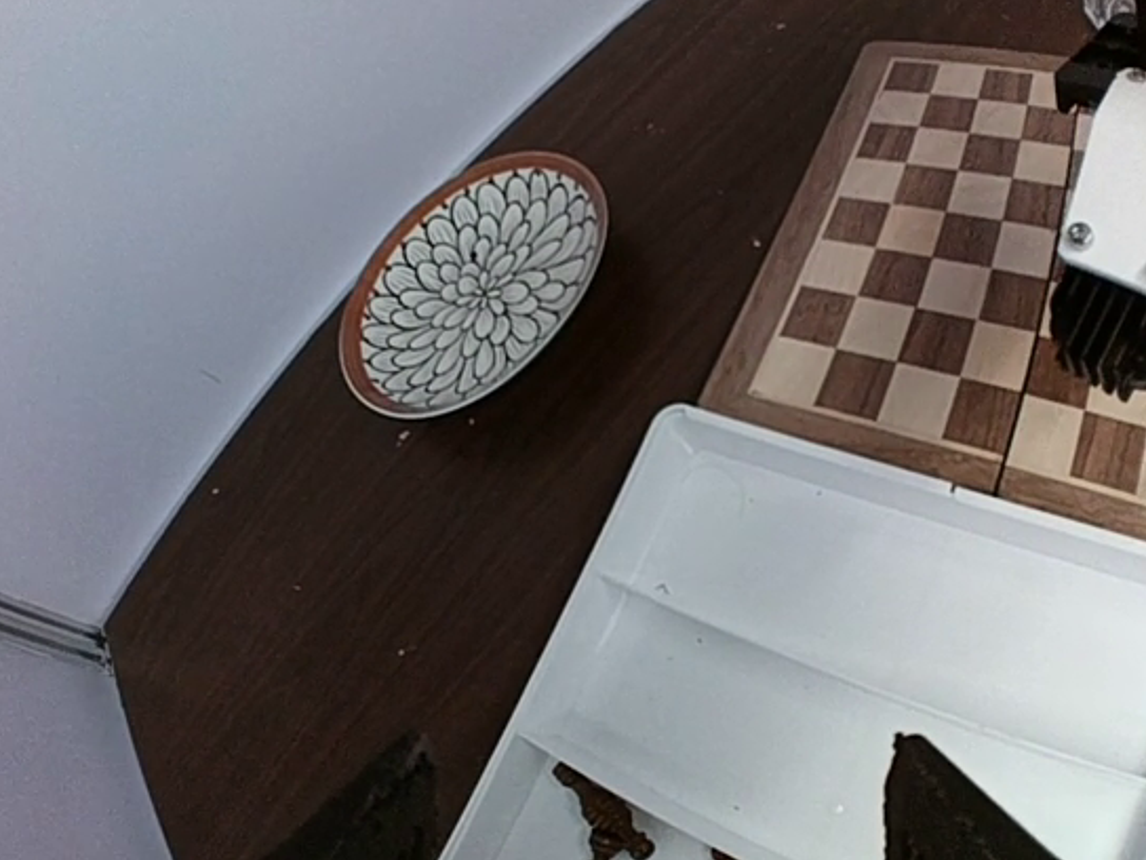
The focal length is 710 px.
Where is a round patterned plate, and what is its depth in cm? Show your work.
Position in the image: (470, 287)
Opposite edges: (359, 397), (587, 169)
Apparent size = sqrt((587 - 359)**2 + (397 - 169)**2) = 322 px
True size ~ 20.5 cm
Depth = focal length * true size / apparent size = 710 * 20.5 / 322 = 45.2 cm
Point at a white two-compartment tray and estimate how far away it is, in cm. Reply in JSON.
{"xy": [788, 603], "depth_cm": 29.6}
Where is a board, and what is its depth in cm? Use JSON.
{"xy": [892, 344], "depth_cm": 31.0}
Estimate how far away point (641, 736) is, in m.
0.293
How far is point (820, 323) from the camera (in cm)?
33.0
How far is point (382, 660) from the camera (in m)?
0.369
